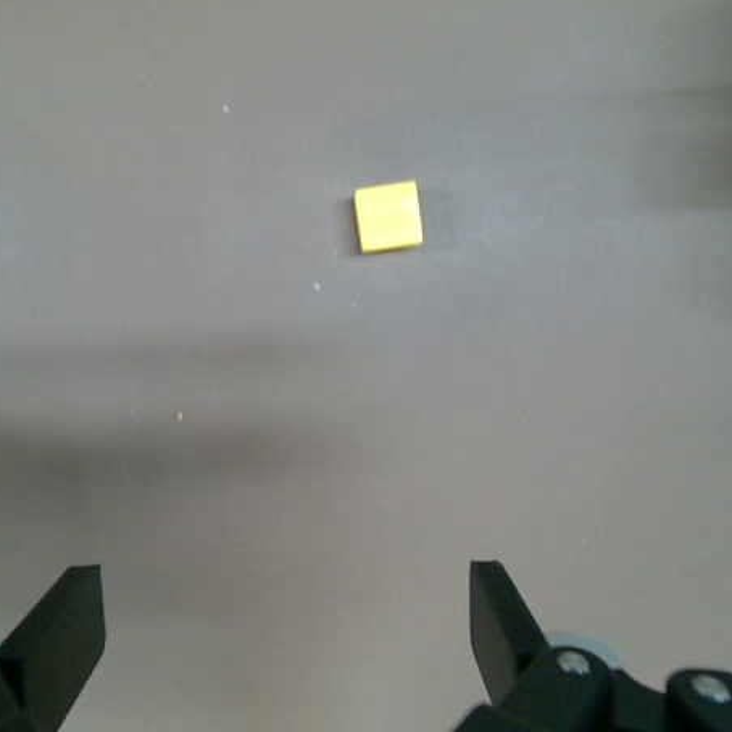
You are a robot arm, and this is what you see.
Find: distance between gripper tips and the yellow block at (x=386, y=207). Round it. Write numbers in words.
Thirty-nine centimetres
